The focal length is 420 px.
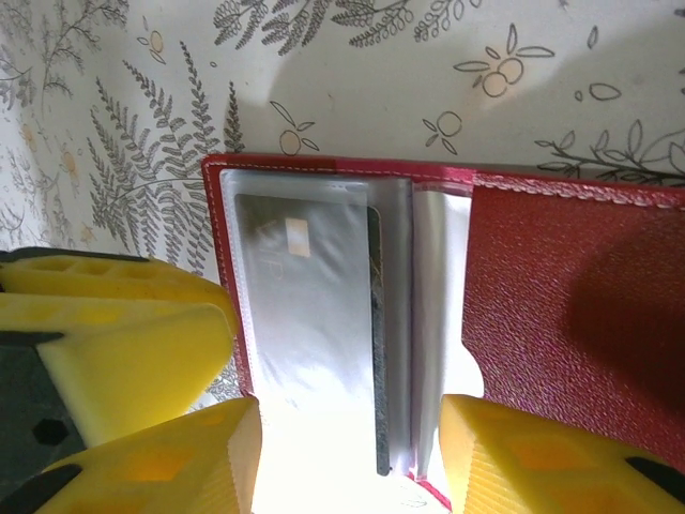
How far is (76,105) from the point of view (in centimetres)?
21.1

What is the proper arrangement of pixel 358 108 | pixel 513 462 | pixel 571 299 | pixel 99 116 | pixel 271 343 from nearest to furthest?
pixel 513 462, pixel 571 299, pixel 358 108, pixel 271 343, pixel 99 116

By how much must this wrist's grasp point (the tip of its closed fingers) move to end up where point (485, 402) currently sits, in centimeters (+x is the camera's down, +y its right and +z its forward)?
(-0.6, 2.7, -0.9)

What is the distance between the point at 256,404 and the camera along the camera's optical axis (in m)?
0.09

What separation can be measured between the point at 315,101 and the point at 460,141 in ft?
0.15

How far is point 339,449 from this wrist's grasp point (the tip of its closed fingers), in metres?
0.07

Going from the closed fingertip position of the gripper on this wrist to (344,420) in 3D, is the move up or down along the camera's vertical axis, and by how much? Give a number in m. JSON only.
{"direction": "down", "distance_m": 0.019}

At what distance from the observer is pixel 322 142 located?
4.74 inches

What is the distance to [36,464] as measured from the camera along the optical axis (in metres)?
0.08

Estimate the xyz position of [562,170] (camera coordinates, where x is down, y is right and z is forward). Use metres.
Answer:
(-0.017, 0.044, 0.085)

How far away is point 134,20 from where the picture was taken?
0.16 meters

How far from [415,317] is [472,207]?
3.4cm

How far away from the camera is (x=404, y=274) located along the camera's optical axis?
0.10 meters

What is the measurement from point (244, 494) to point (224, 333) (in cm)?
3.9

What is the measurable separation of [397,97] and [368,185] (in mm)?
23

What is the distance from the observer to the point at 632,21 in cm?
7.1

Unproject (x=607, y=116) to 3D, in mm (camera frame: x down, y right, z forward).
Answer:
(-26, 49, 77)

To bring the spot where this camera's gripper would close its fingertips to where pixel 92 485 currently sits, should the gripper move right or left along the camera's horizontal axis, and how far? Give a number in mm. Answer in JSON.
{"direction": "left", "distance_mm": 37}

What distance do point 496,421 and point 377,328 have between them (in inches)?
1.70

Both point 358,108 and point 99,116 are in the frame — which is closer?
point 358,108

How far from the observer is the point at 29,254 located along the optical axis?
12.4 cm

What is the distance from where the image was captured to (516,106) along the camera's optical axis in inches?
3.39

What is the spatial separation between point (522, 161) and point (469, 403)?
5.2 centimetres

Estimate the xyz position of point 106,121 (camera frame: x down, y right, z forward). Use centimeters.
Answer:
(-6.4, -11.3, 19.6)

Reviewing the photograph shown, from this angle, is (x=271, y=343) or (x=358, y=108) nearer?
(x=358, y=108)

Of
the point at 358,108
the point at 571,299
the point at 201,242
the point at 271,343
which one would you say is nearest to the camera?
the point at 571,299

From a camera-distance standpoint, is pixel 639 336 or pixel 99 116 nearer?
pixel 639 336
